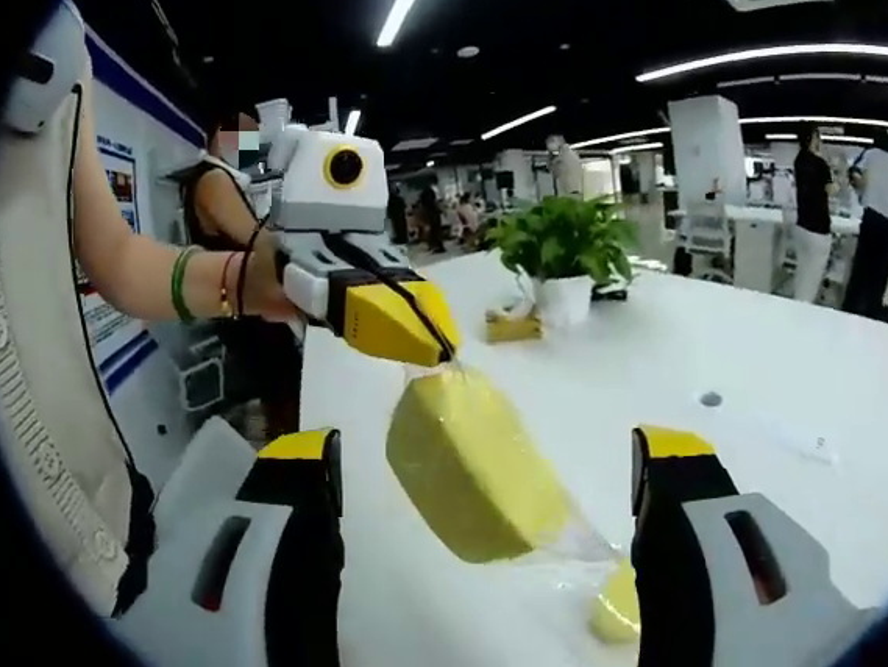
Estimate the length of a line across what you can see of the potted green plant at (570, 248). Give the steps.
Physical size ≈ 25.8 cm
Edge pixels: (530, 277), (617, 215)
Apparent size = √((617 − 530)² + (277 − 215)²) = 107 px
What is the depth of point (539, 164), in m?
5.355
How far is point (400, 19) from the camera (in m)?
1.827
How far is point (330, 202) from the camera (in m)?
0.184
